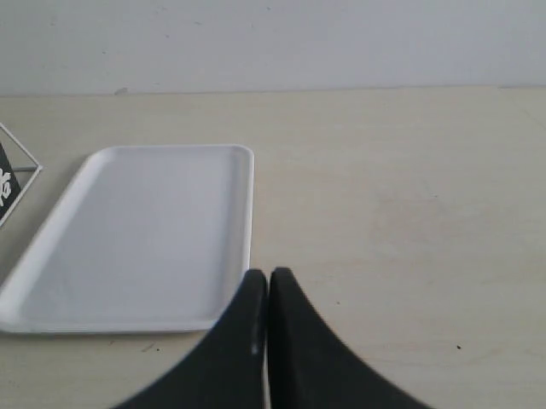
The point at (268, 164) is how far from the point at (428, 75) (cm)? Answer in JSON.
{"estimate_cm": 33.5}
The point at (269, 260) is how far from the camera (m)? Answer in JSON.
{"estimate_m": 0.376}
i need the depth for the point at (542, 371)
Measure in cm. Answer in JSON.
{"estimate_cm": 28.7}
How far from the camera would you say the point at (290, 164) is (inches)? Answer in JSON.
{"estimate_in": 19.9}
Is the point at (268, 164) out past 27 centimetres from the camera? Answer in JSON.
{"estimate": true}
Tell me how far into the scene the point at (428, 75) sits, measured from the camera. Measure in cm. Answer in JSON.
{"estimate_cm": 66.8}
